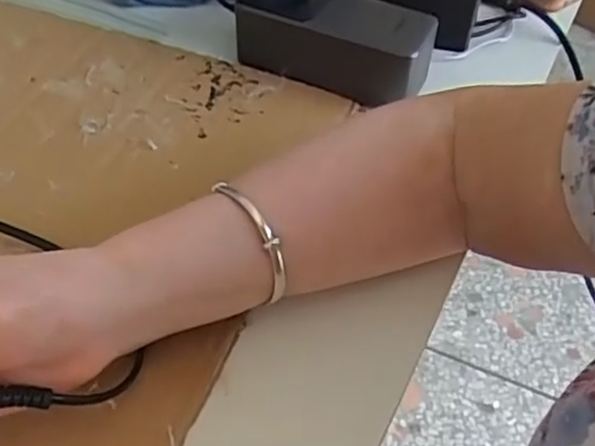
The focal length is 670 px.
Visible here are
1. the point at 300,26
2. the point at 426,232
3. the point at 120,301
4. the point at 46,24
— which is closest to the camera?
the point at 120,301

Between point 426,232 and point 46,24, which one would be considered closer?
point 426,232

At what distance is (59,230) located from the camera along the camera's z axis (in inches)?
14.38

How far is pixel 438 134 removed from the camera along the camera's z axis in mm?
319

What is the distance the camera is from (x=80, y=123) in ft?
1.422

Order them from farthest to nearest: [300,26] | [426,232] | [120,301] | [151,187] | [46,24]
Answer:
[46,24], [300,26], [151,187], [426,232], [120,301]

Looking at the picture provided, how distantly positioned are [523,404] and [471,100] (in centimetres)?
98.2

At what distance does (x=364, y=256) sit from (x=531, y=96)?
11.3 centimetres

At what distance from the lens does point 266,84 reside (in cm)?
45.8

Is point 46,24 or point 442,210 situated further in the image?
point 46,24

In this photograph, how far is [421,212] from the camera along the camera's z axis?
0.320 metres

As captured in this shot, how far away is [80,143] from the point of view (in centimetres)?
42.0

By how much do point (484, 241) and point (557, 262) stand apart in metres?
0.038

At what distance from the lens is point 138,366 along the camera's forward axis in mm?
305

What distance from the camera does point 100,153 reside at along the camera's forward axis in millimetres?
413

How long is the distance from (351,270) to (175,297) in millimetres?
90

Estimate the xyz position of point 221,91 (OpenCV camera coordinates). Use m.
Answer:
(-0.052, -0.090, 0.457)

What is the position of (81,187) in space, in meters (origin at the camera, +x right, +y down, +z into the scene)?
(-0.127, -0.020, 0.392)

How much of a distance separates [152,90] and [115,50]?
0.058 m

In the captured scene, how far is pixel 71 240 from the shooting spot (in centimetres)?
36.2

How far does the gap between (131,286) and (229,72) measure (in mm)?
240

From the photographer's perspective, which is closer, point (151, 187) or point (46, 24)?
point (151, 187)

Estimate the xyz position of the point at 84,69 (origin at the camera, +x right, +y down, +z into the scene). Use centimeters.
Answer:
(-14.9, -10.7, 46.9)
